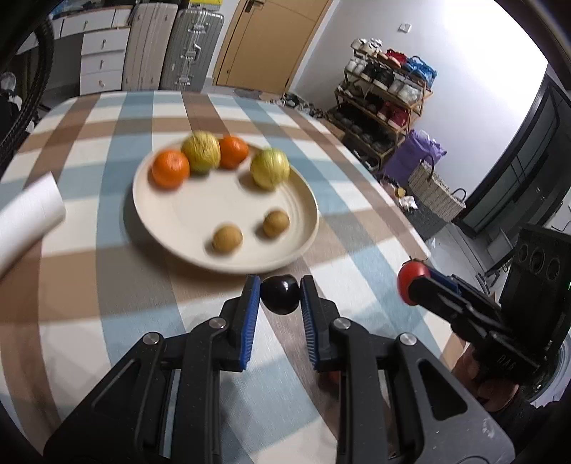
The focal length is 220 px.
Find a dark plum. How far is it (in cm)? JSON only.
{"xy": [280, 293], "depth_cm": 12.3}
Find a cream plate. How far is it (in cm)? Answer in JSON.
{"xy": [200, 228], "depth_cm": 22.9}
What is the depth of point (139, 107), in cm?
35.4
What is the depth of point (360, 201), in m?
0.416
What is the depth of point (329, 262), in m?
0.274
